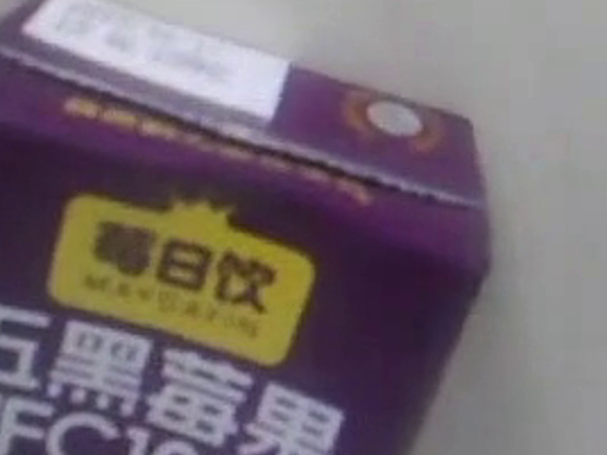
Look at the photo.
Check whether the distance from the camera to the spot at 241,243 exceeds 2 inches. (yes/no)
yes
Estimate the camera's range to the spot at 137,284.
4.2 inches
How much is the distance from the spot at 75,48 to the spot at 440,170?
1.5 inches
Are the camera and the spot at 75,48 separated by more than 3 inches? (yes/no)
yes
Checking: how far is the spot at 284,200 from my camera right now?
4.0 inches
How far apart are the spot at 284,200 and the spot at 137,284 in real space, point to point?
0.7 inches
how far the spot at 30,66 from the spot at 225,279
1.1 inches
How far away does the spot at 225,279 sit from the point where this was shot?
4.2 inches
